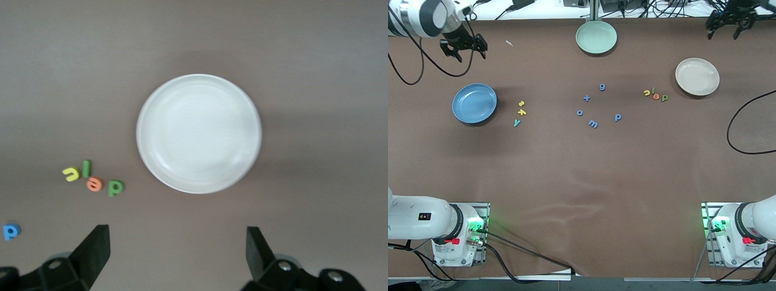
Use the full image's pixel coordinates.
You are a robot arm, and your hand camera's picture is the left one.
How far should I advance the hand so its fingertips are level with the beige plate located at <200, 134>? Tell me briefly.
Approximately 24.2 cm.

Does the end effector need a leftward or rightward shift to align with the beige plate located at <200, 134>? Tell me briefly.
It's right for the beige plate located at <200, 134>.

